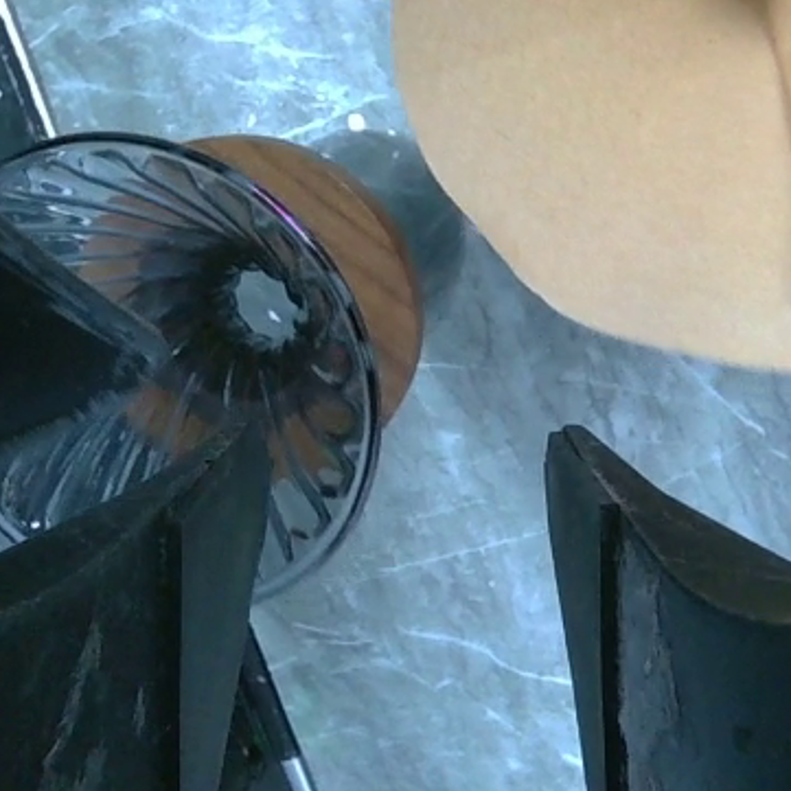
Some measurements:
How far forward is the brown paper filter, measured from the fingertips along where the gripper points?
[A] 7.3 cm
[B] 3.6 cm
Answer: [A]
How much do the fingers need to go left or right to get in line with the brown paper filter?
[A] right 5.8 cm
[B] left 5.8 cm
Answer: [A]
